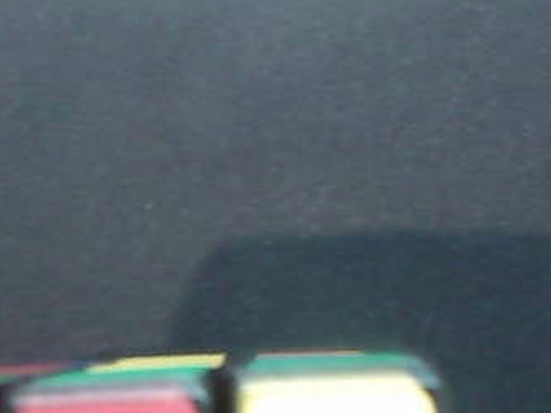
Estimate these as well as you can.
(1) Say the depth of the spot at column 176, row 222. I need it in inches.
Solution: approximately 5.9 in
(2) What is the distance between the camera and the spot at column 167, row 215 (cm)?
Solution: approximately 15.1 cm
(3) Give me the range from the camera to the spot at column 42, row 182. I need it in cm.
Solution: approximately 16.0 cm
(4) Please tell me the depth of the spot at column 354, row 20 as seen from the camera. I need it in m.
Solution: approximately 0.159 m
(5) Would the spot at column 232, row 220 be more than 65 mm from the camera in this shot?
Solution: yes
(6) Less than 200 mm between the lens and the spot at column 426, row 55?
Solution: yes
